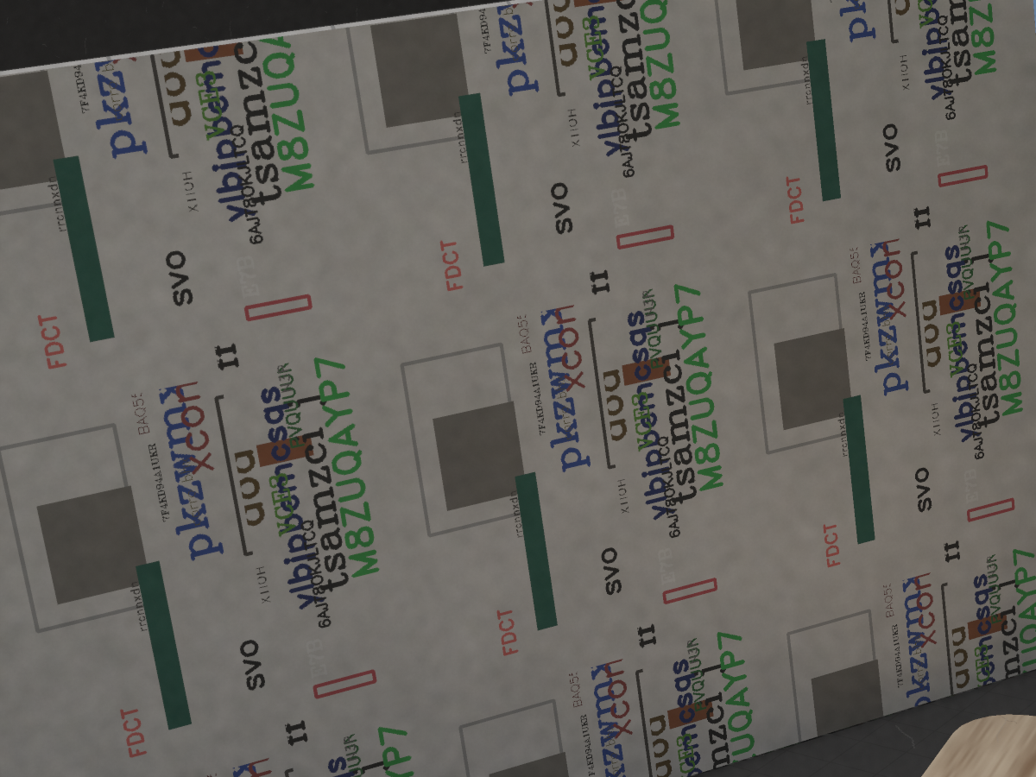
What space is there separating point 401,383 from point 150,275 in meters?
0.06

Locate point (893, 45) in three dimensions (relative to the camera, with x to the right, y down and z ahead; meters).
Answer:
(0.088, -0.080, 0.376)

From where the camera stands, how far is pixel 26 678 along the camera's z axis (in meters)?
0.33

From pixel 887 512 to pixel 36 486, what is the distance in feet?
0.66

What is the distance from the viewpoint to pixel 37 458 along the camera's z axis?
324mm

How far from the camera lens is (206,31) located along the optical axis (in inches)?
21.47

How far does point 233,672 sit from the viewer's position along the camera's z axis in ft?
1.13

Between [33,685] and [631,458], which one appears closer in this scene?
[33,685]

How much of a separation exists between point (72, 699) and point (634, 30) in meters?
0.19

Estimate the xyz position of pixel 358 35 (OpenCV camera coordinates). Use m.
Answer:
(-0.033, -0.073, 0.333)

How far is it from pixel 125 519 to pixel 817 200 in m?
0.17

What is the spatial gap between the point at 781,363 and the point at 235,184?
5.30 inches

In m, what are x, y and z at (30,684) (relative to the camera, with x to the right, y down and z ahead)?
(-0.100, 0.061, 0.330)

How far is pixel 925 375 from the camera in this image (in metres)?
0.39

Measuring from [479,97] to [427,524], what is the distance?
93mm

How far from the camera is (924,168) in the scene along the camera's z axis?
0.38 meters

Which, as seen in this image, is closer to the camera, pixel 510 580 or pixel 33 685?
pixel 33 685

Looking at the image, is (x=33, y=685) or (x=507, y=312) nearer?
(x=33, y=685)

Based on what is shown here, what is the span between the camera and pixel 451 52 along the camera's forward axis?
0.34 meters

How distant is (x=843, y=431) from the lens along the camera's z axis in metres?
0.39

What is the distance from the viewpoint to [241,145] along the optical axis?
32.8cm
